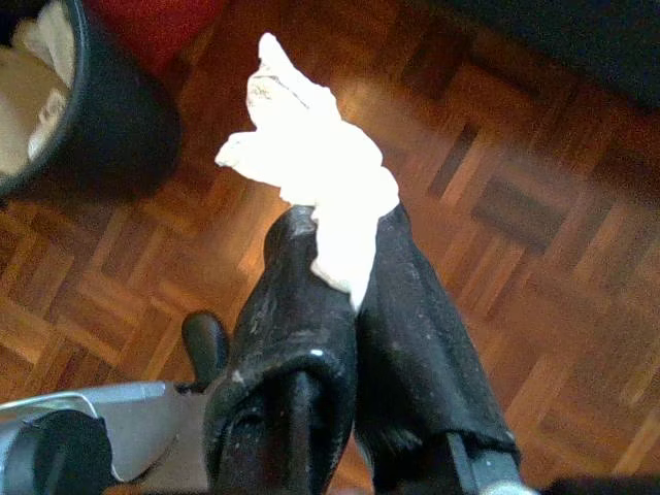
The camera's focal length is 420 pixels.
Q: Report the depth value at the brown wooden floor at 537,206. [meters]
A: 0.639 m
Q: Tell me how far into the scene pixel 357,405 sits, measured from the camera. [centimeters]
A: 6.2 cm
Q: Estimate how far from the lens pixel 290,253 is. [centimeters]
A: 6.5 cm
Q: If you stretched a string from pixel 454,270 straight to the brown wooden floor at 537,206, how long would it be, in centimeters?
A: 16.2 cm
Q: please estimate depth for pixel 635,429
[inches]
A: 25.6 in
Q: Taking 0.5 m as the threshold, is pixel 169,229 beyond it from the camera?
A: Yes
